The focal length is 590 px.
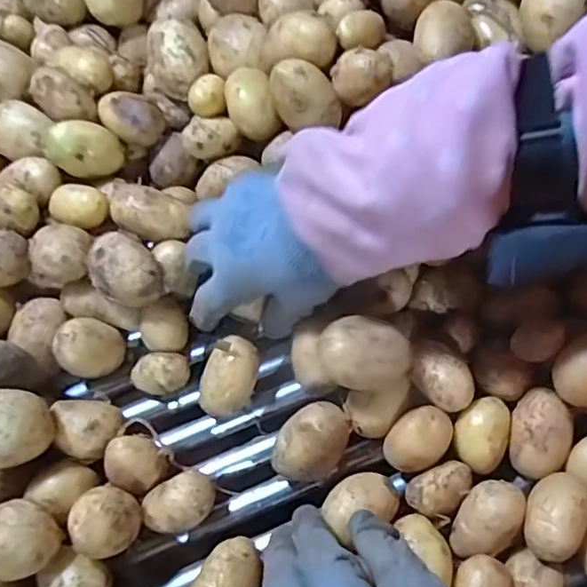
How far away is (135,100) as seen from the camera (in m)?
0.475

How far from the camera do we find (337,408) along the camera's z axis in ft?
1.226

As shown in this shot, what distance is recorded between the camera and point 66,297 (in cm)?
44.2

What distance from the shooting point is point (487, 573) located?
0.319 meters

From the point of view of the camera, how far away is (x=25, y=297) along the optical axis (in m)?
0.453

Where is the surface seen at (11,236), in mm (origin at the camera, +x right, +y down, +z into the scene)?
(-182, -32, 432)

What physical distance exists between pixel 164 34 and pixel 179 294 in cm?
19.9

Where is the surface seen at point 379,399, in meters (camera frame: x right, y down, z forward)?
(0.057, 0.070, 0.370)

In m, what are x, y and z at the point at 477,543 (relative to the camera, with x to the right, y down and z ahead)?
(0.112, 0.153, 0.331)

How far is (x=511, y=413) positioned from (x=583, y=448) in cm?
5.0

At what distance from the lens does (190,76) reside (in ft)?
1.618

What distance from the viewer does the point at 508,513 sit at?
0.326m

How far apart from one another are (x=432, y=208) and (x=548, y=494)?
0.604ft

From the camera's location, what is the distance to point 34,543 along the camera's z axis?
1.116ft

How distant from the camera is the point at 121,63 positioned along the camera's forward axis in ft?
1.704

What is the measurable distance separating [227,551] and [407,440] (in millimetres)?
128

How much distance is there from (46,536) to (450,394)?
251 mm

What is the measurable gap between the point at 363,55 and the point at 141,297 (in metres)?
0.220
